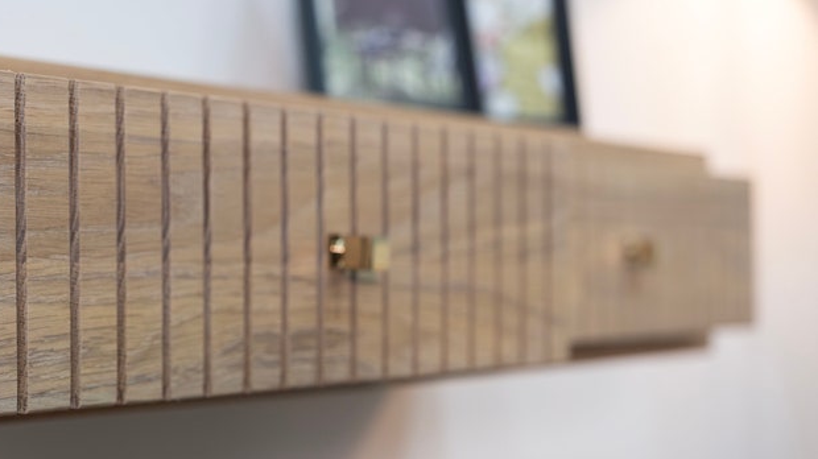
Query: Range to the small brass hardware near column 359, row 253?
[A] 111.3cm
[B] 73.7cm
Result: [A]
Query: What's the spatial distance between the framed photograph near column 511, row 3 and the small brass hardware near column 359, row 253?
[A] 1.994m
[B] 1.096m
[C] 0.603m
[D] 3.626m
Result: [C]
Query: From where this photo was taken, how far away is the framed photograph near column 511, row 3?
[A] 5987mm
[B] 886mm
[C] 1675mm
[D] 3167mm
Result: [C]
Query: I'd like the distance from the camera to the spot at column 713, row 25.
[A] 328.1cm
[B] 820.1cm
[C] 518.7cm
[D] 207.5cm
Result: [D]
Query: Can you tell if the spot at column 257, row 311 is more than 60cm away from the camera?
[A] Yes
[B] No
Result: [A]
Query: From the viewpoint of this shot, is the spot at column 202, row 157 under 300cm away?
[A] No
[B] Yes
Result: [B]
